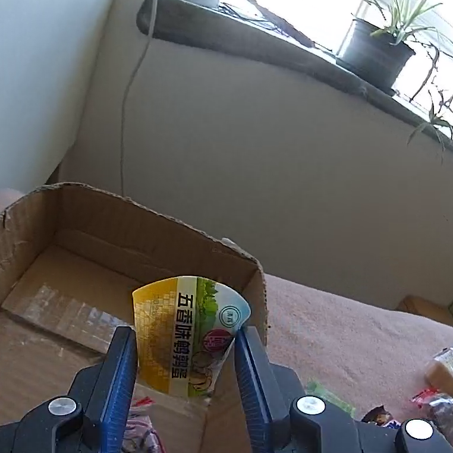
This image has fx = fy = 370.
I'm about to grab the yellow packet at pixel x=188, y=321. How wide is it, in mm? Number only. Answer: 32
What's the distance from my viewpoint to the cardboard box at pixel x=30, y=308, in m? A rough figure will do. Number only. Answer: 0.23
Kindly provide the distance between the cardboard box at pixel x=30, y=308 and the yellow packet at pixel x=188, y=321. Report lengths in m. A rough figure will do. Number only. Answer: 0.16
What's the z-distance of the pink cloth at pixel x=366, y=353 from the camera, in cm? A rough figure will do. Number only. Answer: 32
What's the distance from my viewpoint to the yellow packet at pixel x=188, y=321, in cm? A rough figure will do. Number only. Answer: 11
